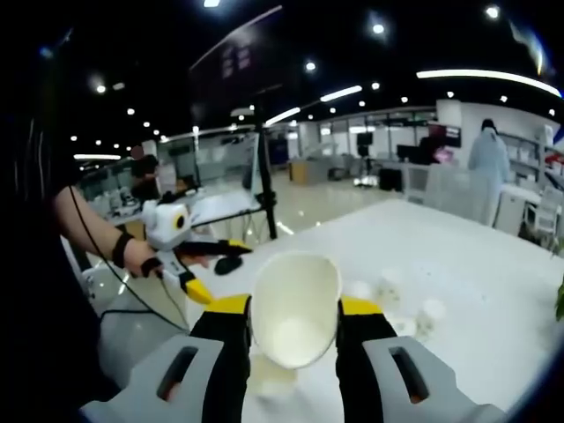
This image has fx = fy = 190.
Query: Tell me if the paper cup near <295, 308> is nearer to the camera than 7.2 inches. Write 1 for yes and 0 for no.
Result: 1
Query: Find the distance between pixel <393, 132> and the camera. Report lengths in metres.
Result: Approx. 4.516 metres
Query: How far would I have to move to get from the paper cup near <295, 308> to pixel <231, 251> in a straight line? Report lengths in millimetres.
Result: Approx. 250 millimetres
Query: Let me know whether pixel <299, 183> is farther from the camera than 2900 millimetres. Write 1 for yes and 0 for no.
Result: 1
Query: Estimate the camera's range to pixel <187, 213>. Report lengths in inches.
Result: Approx. 11.9 inches
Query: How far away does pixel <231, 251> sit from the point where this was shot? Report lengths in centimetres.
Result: Approx. 33.8 centimetres
